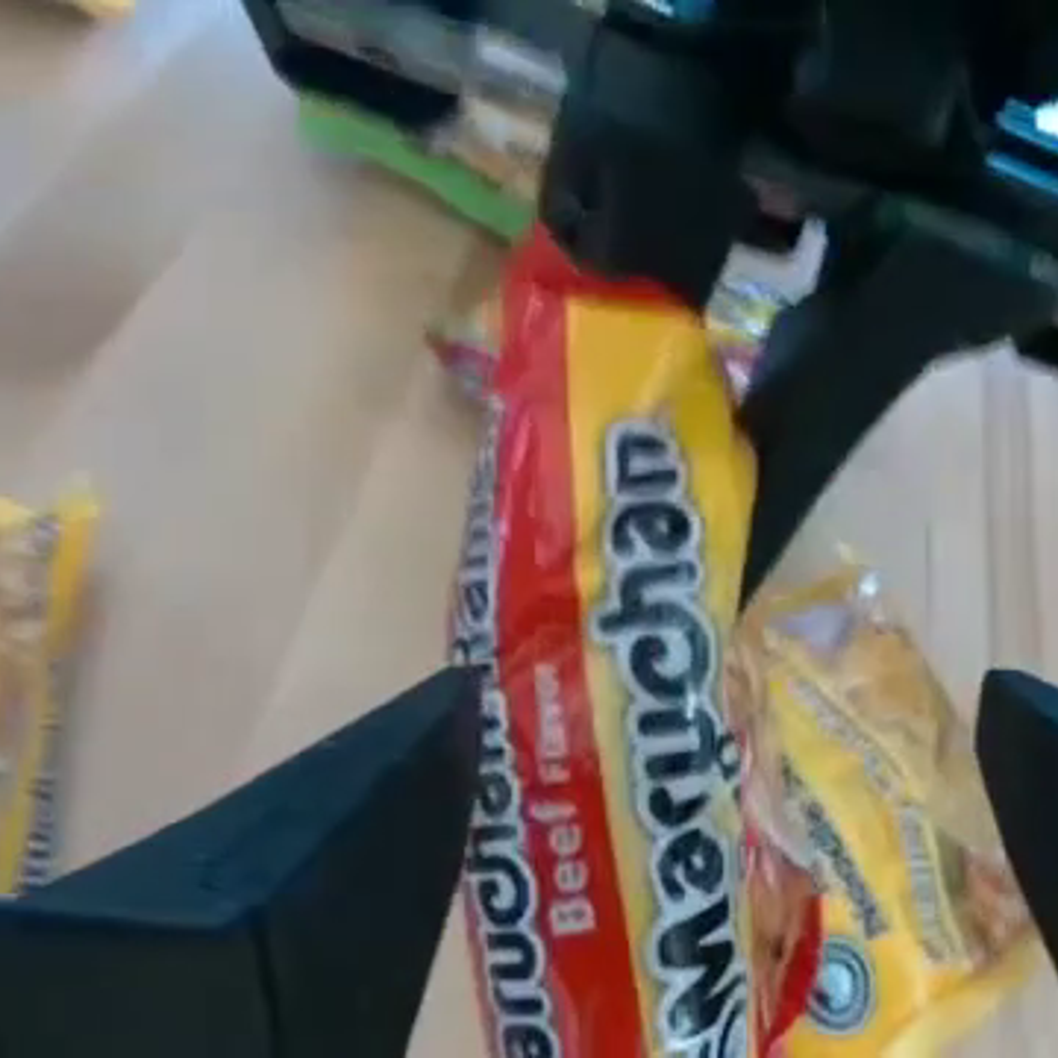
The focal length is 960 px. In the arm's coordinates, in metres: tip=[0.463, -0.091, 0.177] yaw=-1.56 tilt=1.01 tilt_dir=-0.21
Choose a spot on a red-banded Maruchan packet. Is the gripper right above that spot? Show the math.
Red-banded Maruchan packet: at (639, 909)
Spot straight below the gripper: (443, 995)
Offset right in the picture ≈ -0.002 m
Offset up in the picture ≈ -0.017 m (as if seen from straight overhead; perspective puts the point's pixel above the landing spot)
Picture right, in the arm's axes = (cos(yaw), sin(yaw)) = (cos(-1.56), sin(-1.56)) = (0.011, -1.000)
Picture up, in the arm's axes = (-sin(yaw), cos(yaw)) = (1.000, 0.011)
Move = offset right · picture right + offset up · picture up = -0.002 · (0.011, -1.000) + (-0.017) · (1.000, 0.011) = (-0.017, 0.002) m
Target = tip + move = (0.463, -0.091) + (-0.017, 0.002) = (0.446, -0.089) m
Distance to move = √((-0.017)² + 0.002²) = 0.017 m
Lined up (within 0.02 m)? 0.017 < 0.02, so yes
